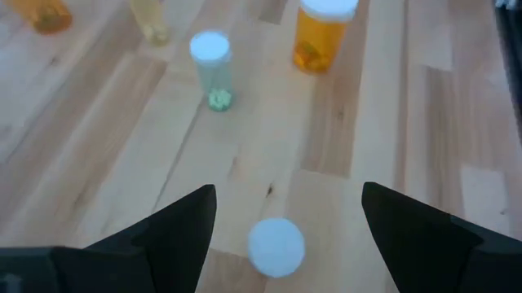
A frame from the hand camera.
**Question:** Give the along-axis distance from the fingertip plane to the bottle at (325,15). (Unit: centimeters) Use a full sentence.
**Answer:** The bottle at (325,15) lies ahead of the gripper tips, along the gripper axis, by 11.7 cm.

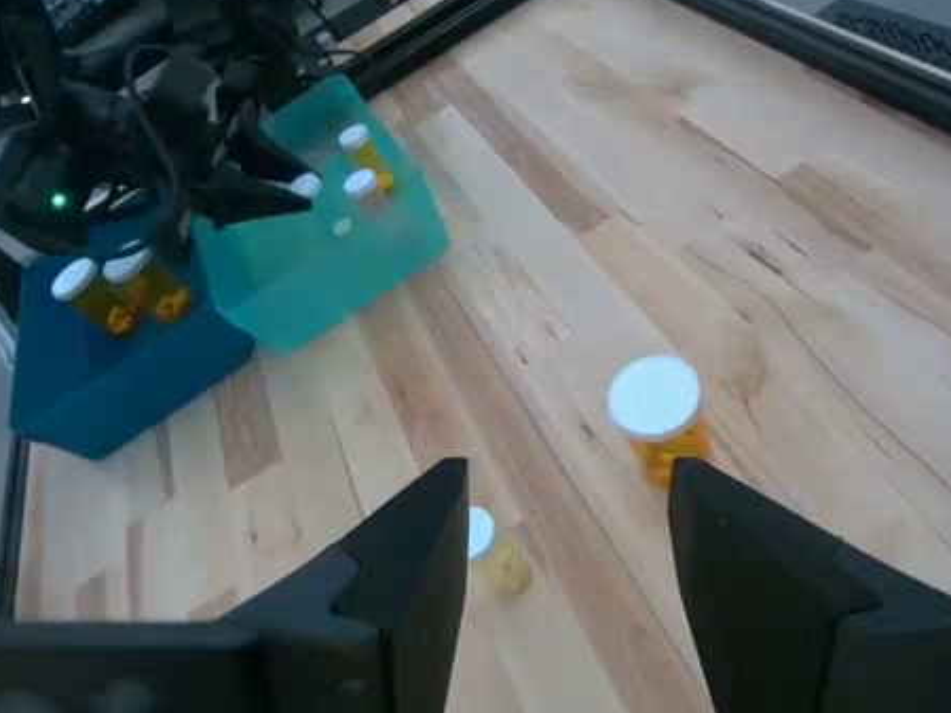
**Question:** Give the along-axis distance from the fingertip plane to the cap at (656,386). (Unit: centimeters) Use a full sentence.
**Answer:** The cap at (656,386) lies ahead of the gripper tips, along the gripper axis, by 21.8 cm.

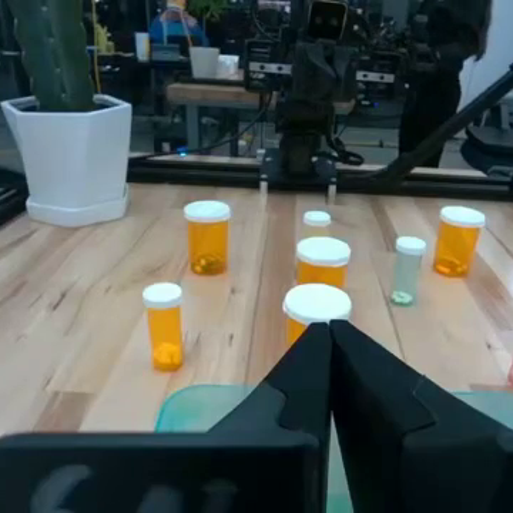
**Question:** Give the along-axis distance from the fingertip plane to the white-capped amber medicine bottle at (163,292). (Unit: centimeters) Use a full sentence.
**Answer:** The white-capped amber medicine bottle at (163,292) lies ahead of the gripper tips, along the gripper axis, by 19.9 cm.

